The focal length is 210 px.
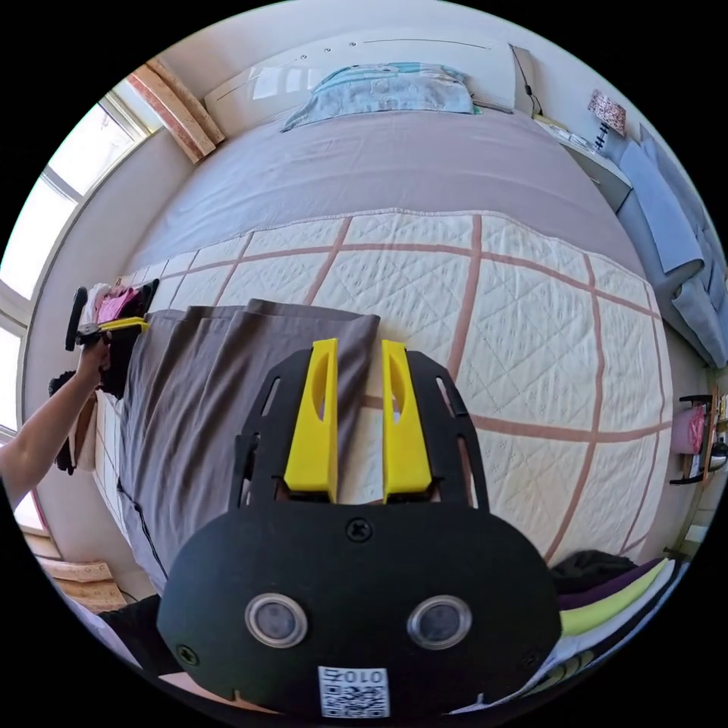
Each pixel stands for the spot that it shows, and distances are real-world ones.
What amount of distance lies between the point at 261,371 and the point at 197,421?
0.503ft

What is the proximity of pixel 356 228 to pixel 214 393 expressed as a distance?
0.328m

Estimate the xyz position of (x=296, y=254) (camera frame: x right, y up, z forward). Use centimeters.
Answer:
(-10.7, 18.7, 29.9)

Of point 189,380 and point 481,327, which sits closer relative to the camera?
point 481,327

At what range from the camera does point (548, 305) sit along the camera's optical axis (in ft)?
0.622

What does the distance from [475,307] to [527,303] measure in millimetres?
68

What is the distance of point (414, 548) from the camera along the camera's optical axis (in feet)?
0.133

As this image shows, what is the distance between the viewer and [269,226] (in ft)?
1.102

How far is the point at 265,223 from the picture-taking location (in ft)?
1.121

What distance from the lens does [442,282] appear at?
22.8 centimetres

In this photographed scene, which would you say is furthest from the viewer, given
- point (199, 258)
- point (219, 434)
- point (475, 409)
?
point (199, 258)

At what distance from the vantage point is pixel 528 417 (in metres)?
0.171

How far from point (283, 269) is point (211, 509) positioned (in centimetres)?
39.8

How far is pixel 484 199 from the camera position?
249 millimetres

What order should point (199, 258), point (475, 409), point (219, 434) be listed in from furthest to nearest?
point (199, 258) → point (219, 434) → point (475, 409)

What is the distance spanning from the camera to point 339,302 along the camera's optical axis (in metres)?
0.256

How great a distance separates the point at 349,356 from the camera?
0.225 m

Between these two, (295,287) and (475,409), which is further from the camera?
(295,287)

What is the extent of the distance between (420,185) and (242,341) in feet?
1.296

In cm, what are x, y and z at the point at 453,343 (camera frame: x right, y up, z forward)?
(9.4, 3.0, 20.9)

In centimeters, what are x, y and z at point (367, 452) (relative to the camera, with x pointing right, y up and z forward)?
(0.4, -8.3, 21.1)

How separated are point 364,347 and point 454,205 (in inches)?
11.01

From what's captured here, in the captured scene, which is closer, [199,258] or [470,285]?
[470,285]
